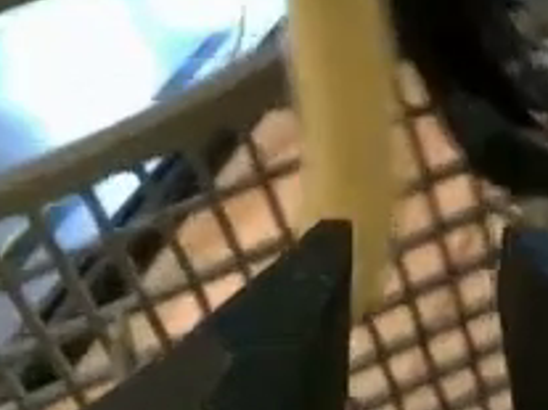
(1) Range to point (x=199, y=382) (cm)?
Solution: Approximately 6.7 cm
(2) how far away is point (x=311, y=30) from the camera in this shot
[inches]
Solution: Approximately 3.9 in
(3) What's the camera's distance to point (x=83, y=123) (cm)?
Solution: Approximately 219.2 cm
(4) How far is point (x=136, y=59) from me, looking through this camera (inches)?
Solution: Approximately 95.4 in
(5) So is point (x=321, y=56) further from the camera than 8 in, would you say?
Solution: No
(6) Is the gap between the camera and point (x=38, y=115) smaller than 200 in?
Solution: Yes
